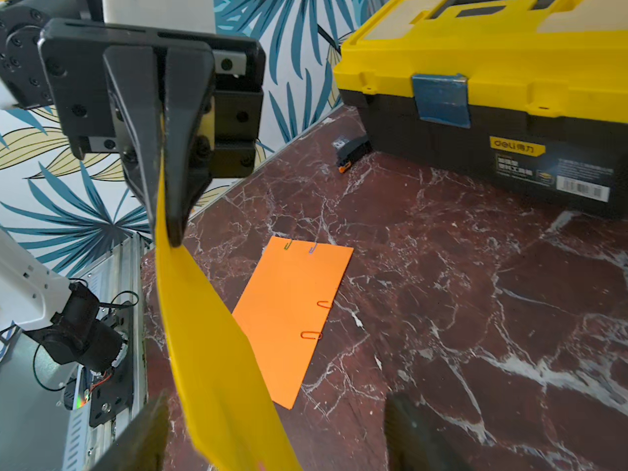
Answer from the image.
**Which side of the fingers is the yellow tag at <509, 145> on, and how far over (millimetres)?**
right 252 mm

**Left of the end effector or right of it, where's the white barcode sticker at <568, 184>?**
right

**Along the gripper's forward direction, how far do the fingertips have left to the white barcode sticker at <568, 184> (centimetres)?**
26.0 cm

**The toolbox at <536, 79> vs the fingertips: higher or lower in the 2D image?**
higher

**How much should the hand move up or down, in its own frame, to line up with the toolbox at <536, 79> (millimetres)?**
up 61 mm

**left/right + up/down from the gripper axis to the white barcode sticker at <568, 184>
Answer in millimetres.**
right 298 mm; down 34 mm

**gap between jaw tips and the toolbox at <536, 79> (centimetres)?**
34.2 cm

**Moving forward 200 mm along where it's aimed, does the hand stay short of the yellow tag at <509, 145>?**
yes

